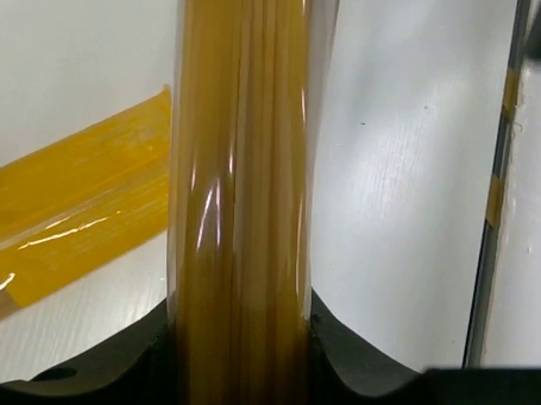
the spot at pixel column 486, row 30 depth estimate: 15.1 inches.
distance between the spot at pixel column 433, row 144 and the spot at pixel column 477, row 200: 2.1 inches.
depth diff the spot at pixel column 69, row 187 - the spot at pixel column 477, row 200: -2.8 inches.
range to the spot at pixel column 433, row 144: 13.9 inches.
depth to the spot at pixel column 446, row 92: 14.3 inches.
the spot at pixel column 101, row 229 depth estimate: 11.0 inches.
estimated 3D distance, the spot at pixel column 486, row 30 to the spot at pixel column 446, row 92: 2.7 inches.
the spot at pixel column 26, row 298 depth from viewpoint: 10.8 inches.
